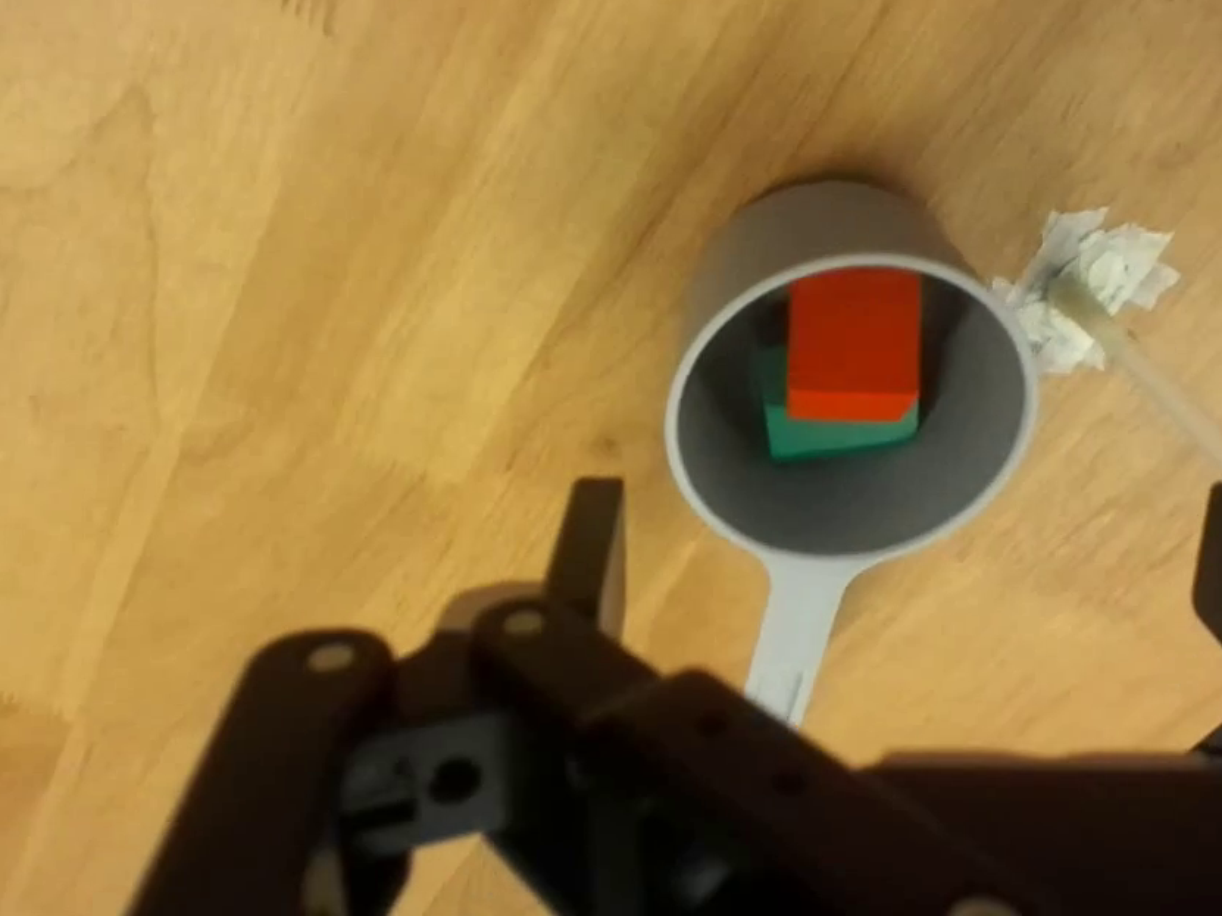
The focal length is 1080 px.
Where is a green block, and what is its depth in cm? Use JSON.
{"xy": [799, 443], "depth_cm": 28.0}
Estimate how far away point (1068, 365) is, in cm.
31.2
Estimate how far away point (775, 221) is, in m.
0.26
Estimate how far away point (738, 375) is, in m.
0.29
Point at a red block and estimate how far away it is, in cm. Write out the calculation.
Pixel: (852, 303)
Opposite edges: (787, 343), (919, 345)
Size in the image = √((919 - 787)² + (345 - 343)²) = 132 px
True size ≈ 2.9 cm
Depth = focal length · true size / size in the image = 1080 · 2.9 / 132 = 23.7 cm
